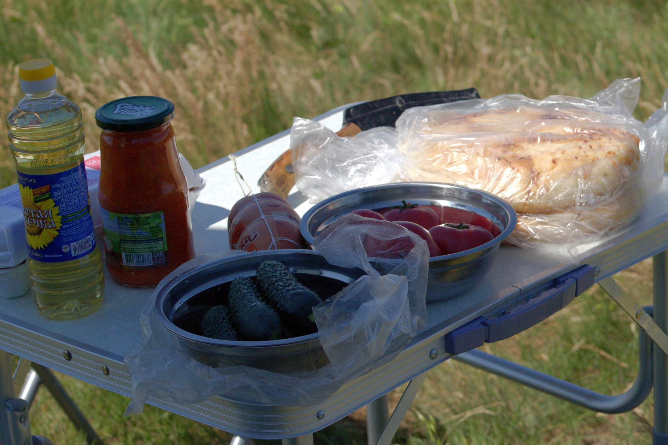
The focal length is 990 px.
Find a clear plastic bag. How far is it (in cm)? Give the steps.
Location: (339, 324)
Edges: (128, 407), (427, 273)
Size in the image = sqrt((427 - 128)^2 + (407 - 273)^2) = 328 px
Physical size ≈ 30.4 cm
Distance from the camera = focal length * physical size / size in the image = 990 * 30.4 / 328 = 91.8 cm
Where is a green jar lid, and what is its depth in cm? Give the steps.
Location: (134, 113)
Edges: (95, 118), (173, 109)
Size in the image = sqrt((173 - 95)^2 + (118 - 109)^2) = 79 px
Physical size ≈ 8.2 cm
Distance from the camera = focal length * physical size / size in the image = 990 * 8.2 / 79 = 102.8 cm
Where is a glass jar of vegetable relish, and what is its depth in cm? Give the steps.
Location: (142, 192)
Edges: (133, 97), (149, 285)
Size in the image = sqrt((149 - 133)^2 + (285 - 97)^2) = 189 px
Physical size ≈ 20.0 cm
Distance from the camera = focal length * physical size / size in the image = 990 * 20.0 / 189 = 104.8 cm
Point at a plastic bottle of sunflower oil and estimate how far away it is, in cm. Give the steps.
Location: (54, 195)
Edges: (35, 59), (73, 317)
Size in the image = sqrt((73 - 35)^2 + (317 - 59)^2) = 261 px
Physical size ≈ 26.6 cm
Distance from the camera = focal length * physical size / size in the image = 990 * 26.6 / 261 = 100.9 cm
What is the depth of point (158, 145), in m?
1.040
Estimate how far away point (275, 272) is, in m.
0.960
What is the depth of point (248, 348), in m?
0.876
